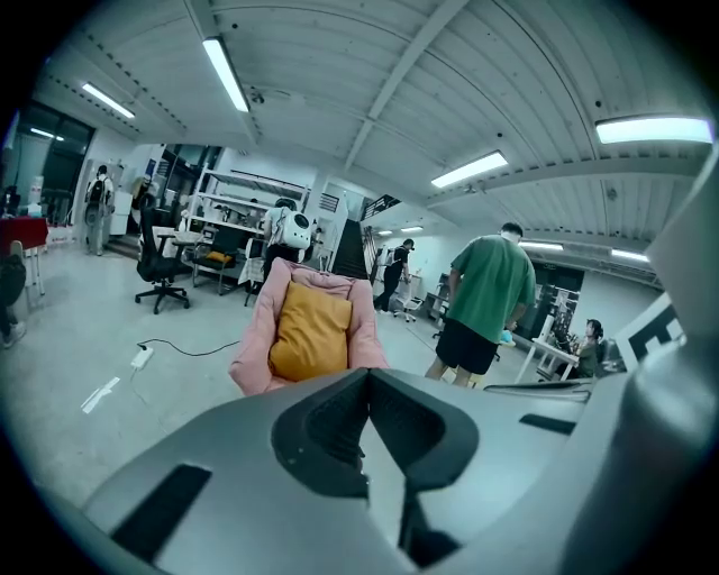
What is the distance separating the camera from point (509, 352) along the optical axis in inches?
123.73

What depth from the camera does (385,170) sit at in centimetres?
297.0

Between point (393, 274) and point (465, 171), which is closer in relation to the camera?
point (465, 171)

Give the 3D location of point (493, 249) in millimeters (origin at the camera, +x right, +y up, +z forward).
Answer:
(792, 231, 863)

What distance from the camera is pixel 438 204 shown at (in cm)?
334.5

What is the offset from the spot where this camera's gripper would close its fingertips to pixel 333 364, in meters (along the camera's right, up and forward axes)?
(-0.133, -0.275, 0.576)

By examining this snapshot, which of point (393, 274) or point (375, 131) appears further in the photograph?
point (393, 274)

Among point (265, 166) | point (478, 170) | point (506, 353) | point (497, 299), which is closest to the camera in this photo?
point (497, 299)

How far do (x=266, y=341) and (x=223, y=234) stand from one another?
265.5 cm

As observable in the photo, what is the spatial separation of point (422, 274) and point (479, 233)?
1970 millimetres

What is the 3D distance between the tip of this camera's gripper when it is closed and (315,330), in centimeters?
68.0

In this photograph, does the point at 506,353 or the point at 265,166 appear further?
the point at 265,166

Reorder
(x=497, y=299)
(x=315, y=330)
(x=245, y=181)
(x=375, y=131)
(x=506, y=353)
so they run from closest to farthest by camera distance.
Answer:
(x=315, y=330)
(x=497, y=299)
(x=375, y=131)
(x=245, y=181)
(x=506, y=353)

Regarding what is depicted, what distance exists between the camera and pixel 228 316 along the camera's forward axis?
1.654 meters

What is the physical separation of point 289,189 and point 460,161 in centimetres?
275.5

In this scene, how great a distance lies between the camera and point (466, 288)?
0.964 metres

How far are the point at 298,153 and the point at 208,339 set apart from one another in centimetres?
349.7

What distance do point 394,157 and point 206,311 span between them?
3570 mm

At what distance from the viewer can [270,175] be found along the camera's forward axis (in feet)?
12.543

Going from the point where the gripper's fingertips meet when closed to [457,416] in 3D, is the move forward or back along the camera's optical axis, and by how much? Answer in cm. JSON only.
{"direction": "back", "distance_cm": 5.8}

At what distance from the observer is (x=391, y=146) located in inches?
86.89

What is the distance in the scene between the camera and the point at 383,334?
2622 mm

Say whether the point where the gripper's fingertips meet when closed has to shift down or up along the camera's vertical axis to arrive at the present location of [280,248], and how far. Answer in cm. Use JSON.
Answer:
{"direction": "up", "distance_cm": 45.8}

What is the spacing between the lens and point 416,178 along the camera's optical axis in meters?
2.939

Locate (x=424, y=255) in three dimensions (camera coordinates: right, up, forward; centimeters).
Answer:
(190.9, 101.1, 503.3)

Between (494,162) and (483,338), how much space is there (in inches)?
72.90

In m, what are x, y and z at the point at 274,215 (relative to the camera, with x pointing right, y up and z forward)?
(-0.918, 0.767, 1.585)
